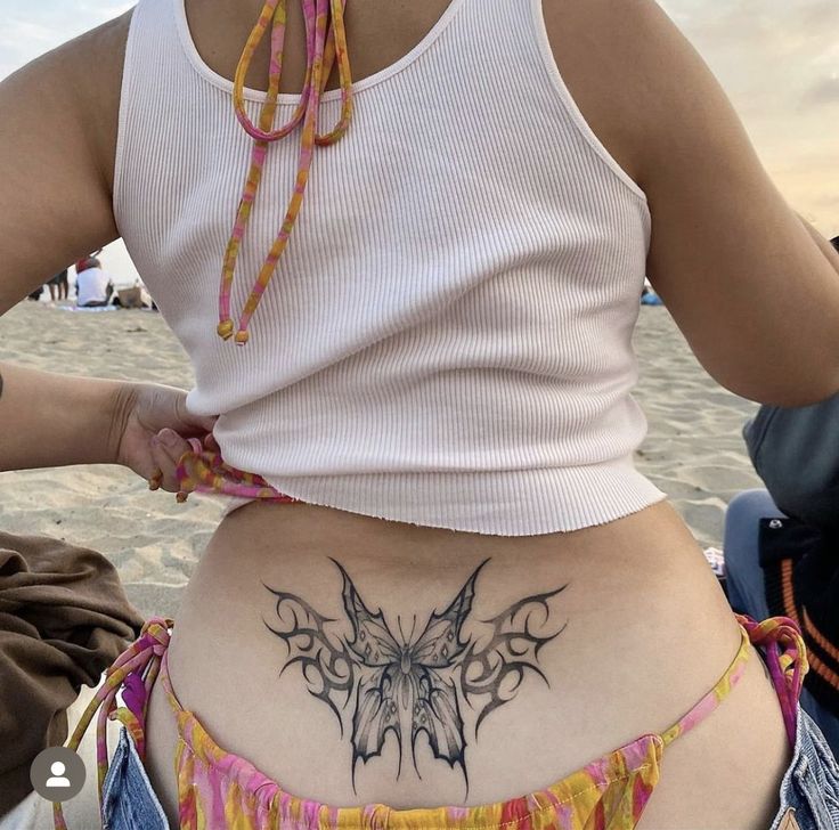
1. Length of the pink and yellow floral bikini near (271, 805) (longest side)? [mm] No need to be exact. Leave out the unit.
464
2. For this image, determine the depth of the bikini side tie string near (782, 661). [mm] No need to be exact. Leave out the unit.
922
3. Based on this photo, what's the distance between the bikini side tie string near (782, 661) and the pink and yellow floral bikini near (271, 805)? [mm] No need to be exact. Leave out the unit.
358
